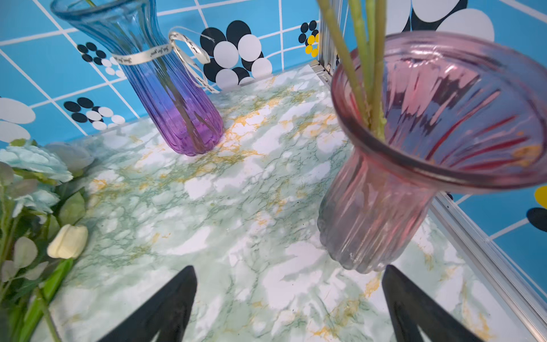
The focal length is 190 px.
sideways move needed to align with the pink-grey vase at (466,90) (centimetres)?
Right: 10.5 cm
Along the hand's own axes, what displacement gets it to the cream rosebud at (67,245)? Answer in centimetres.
Left: 30.5 cm; down: 12.2 cm; forward: 12.8 cm
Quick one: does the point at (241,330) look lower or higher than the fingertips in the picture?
Lower
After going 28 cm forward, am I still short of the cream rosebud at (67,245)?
No
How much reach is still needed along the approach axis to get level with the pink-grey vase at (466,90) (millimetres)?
57 mm
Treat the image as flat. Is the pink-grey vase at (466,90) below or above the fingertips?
Above
